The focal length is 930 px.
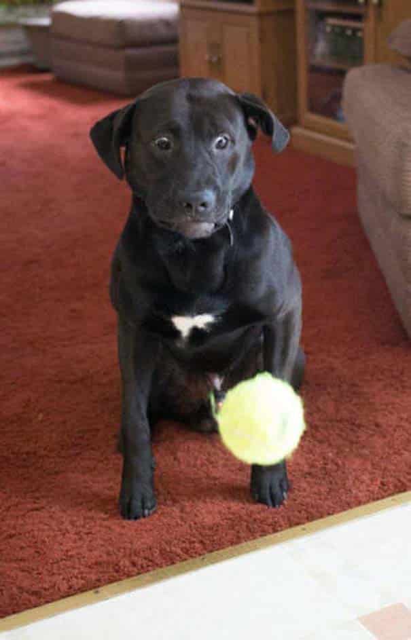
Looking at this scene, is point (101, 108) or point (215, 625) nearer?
point (215, 625)

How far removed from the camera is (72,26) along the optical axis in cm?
566

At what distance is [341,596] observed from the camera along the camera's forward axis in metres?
1.30

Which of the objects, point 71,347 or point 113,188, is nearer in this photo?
point 71,347

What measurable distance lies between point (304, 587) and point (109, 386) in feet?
2.73

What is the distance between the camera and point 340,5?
3.69 metres

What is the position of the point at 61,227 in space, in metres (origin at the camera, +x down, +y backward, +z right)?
(-0.32, -3.21, -0.50)

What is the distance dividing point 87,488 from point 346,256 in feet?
4.38

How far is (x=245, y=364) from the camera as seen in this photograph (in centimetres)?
171

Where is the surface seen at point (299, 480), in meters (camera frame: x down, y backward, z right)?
(0.28, -1.65, 0.17)

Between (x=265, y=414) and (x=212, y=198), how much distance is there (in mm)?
333

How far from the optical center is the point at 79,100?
5.39 meters

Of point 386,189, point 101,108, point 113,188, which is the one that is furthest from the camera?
point 101,108

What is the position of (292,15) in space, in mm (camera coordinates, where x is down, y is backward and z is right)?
(-1366, -4180, 390)

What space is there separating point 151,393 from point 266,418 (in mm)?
447

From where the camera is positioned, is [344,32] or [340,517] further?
[344,32]

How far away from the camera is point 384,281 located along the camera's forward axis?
8.33ft

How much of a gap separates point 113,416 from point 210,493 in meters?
0.36

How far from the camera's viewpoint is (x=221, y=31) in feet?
14.5

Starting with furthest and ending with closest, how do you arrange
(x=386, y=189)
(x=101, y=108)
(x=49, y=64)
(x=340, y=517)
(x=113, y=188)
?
(x=49, y=64), (x=101, y=108), (x=113, y=188), (x=386, y=189), (x=340, y=517)

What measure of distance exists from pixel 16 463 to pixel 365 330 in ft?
3.03

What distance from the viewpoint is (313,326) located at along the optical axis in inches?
89.9

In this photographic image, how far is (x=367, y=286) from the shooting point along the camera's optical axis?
2.52 meters
